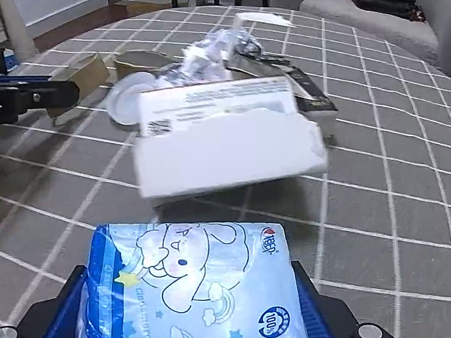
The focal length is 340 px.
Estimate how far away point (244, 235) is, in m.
0.118
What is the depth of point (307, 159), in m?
0.126
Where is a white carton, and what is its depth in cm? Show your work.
Pixel: (207, 137)
Endpoints: (133, 149), (308, 119)
Size in the image = sqrt((308 - 133)**2 + (149 - 119)**2) = 178 px
Real size ~ 7.1 cm
Depth = focal length * real size / size in the image = 340 * 7.1 / 178 = 13.6 cm
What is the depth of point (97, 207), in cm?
17.4
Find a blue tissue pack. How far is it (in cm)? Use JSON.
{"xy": [194, 309], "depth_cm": 10.0}
